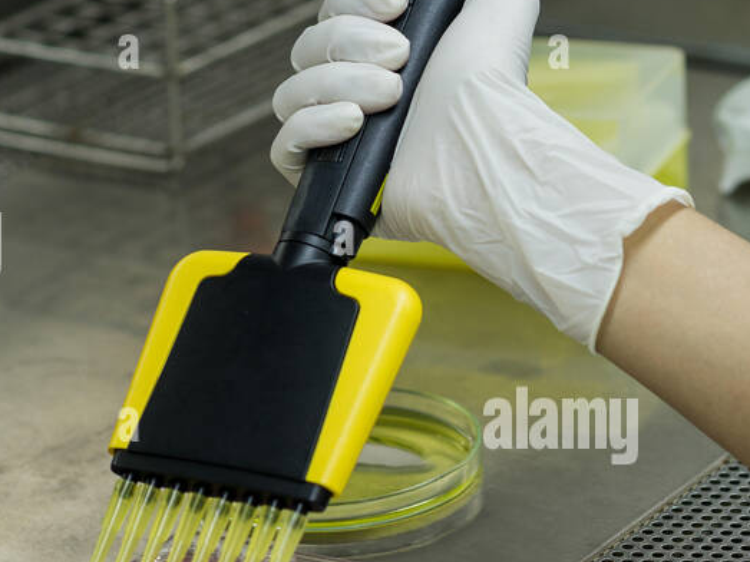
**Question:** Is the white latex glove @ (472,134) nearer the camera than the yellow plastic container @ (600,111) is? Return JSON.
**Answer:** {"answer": true}

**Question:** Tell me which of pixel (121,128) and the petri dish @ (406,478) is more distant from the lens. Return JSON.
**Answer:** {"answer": "pixel (121,128)"}

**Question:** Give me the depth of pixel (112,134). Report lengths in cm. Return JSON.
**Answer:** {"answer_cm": 140.9}

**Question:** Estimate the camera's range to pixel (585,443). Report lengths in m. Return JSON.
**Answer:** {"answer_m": 1.169}

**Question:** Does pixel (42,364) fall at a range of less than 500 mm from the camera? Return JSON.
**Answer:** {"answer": false}

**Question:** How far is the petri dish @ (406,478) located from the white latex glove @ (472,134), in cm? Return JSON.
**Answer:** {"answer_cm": 11.7}

